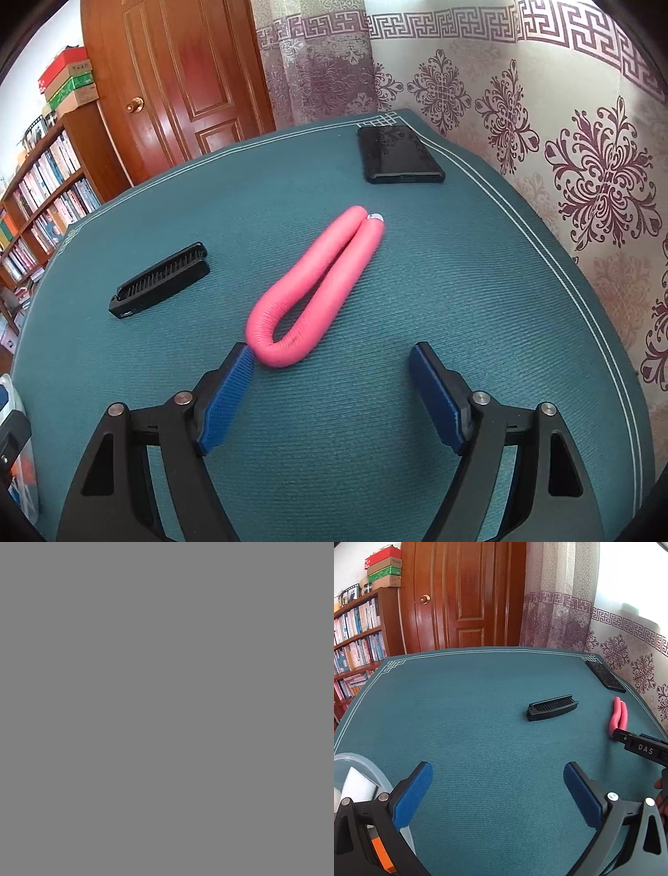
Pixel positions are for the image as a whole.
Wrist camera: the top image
Quick one: the black phone at [398, 154] or the black folding comb at [160, 281], which is farther out from the camera? The black phone.
How much distance separates the camera from the spot at [491, 217]? Roughly 0.180 m.
Is the distance from the camera to the pink foam roller at [311, 287] greater than the distance to the spot at [261, 398]? Yes.
Distance, the spot at [491, 217] to the black phone at [398, 154]? Roughly 0.122 m.
How far back from the lens is the spot at [440, 248]? Roughly 0.165 m.
Measure the straight-line distance from the black folding comb at [160, 281] to the pink foam roller at [311, 287]. Roughly 0.116 m.
What's the camera depth reading for the spot at [227, 452]? Roughly 0.100 m.
From where this photo was taken, how far away is the spot at [134, 222]? Roughly 0.270 m.
